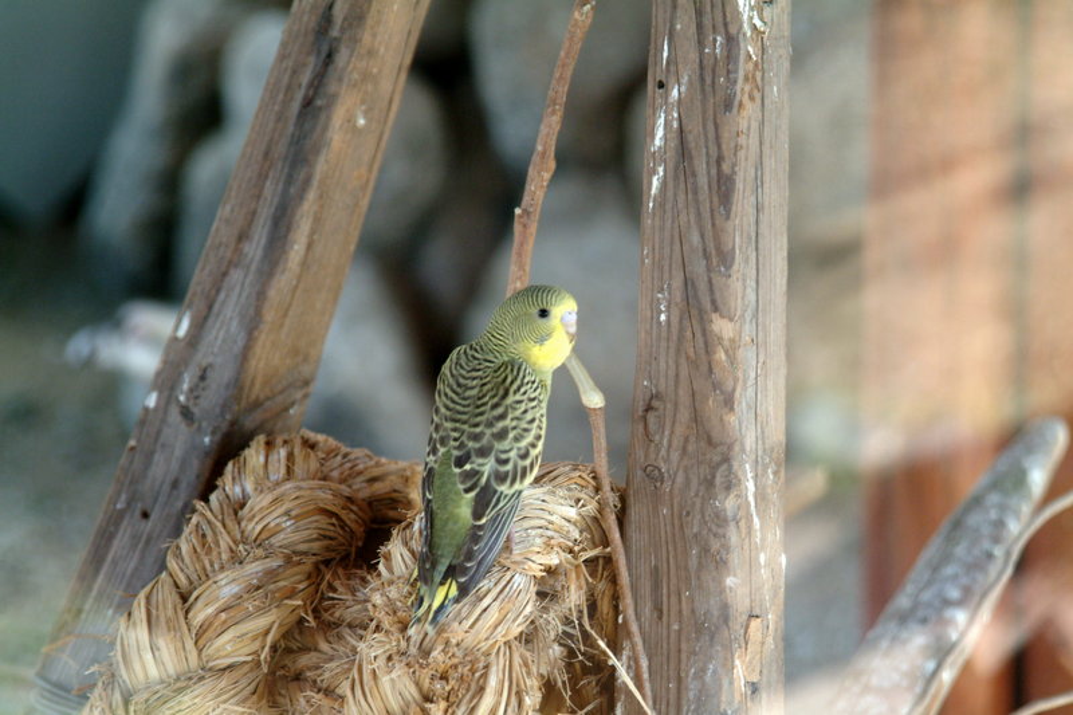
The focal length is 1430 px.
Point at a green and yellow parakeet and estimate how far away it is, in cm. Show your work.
Position in the image: (486, 442)
Opposite edges: (427, 624), (539, 286)
Span in the image = sqrt((539 - 427)^2 + (624 - 286)^2) = 356 px
True span: about 16.1 cm
Distance from the camera = focal length * true span / span in the image = 1430 * 16.1 / 356 = 64.7 cm
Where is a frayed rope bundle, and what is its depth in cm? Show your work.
Position in the image: (353, 615)
Opposite edges: (132, 607), (610, 594)
Span in the image = sqrt((610 - 132)^2 + (607 - 594)^2) = 478 px
True span: about 22.2 cm
Distance from the camera = focal length * true span / span in the image = 1430 * 22.2 / 478 = 66.4 cm
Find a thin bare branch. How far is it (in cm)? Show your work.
Position in the image: (612, 519)
Opposite edges: (574, 353), (647, 707)
Span in the image = sqrt((647 - 574)^2 + (707 - 353)^2) = 361 px
True span: about 16.1 cm
Distance from the camera = focal length * true span / span in the image = 1430 * 16.1 / 361 = 63.8 cm
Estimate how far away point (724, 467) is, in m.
0.621
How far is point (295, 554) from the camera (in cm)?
68.6
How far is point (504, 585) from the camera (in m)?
0.617
